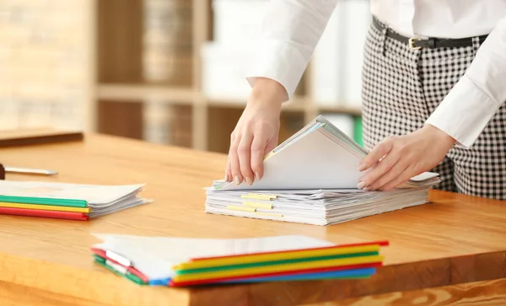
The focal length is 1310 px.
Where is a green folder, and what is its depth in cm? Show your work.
Location: (125, 276)
Opposite edges: (93, 255), (145, 284)
Size in pixels = √((145 − 93)² + (284 − 255)²) = 60 px
Physical size ≈ 7.7 cm
Distance from the camera = focal length × physical size / size in pixels = 1310 × 7.7 / 60 = 168.1 cm
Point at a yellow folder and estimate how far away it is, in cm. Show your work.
Location: (277, 269)
Opposite edges: (173, 279), (382, 257)
Size in pixels = √((382 − 173)² + (279 − 257)²) = 210 px
Physical size ≈ 26.9 cm
Distance from the camera = focal length × physical size / size in pixels = 1310 × 26.9 / 210 = 167.8 cm
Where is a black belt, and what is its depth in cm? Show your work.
Location: (428, 40)
Opposite edges: (374, 26), (481, 43)
Size in pixels = √((481 − 374)² + (43 − 26)²) = 108 px
Physical size ≈ 21.2 cm
Distance from the camera = focal length × physical size / size in pixels = 1310 × 21.2 / 108 = 257.1 cm
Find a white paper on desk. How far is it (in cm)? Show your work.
Location: (190, 249)
Opposite edges: (95, 247), (333, 244)
Size in pixels = √((333 − 95)² + (247 − 244)²) = 238 px
Physical size ≈ 32.2 cm
Distance from the camera = focal length × physical size / size in pixels = 1310 × 32.2 / 238 = 177.2 cm
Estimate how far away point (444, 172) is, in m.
2.667
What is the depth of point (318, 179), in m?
2.186
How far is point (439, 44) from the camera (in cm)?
256.6
